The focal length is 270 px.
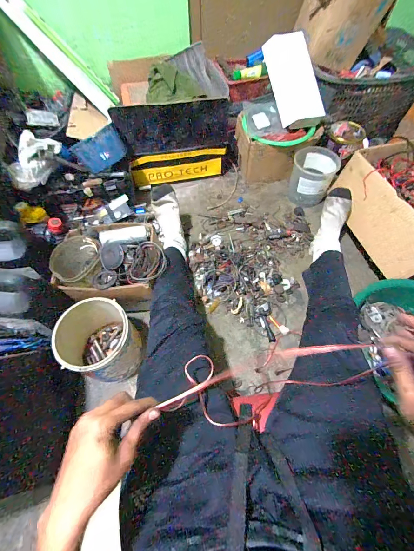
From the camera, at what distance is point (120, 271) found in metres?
0.736

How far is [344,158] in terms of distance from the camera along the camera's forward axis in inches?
43.07

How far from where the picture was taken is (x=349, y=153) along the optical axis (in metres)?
1.081

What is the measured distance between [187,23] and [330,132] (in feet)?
2.394

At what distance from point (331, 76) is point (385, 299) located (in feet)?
2.945

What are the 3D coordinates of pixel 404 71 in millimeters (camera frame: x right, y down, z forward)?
(827, -854, 1119)

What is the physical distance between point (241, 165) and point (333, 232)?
51.2 cm

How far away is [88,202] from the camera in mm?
960

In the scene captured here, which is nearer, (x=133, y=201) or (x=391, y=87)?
(x=133, y=201)

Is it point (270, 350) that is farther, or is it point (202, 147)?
point (202, 147)

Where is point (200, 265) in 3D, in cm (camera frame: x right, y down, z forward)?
(-2.4, -3.7, 93.9)

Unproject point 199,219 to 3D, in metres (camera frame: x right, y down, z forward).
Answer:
(-0.029, -0.225, 1.075)

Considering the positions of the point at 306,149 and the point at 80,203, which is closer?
the point at 80,203

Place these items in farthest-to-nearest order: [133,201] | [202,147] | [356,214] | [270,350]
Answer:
[202,147] > [133,201] > [356,214] > [270,350]

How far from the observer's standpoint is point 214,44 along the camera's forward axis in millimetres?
1154

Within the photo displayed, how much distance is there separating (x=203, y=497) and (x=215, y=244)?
2.454 feet

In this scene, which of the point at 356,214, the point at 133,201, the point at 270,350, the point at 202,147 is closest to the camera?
the point at 270,350

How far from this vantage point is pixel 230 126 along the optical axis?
1.115m

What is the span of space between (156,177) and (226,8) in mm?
732

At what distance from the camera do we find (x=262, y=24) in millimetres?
1137

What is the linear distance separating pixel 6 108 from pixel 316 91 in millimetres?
1090

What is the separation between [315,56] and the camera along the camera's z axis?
107.8cm

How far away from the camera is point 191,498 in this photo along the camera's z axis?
38.2 centimetres
